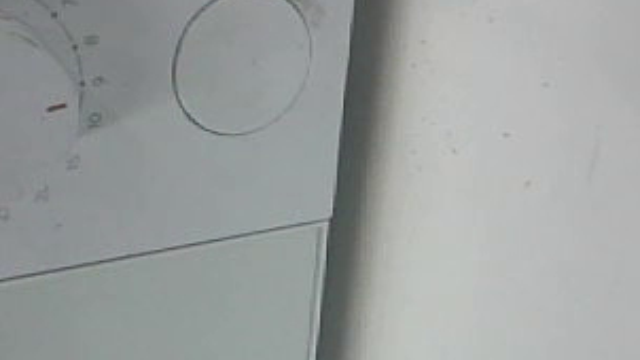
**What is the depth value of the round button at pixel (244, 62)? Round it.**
0.24 meters

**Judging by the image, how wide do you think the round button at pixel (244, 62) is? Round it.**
0.03 meters

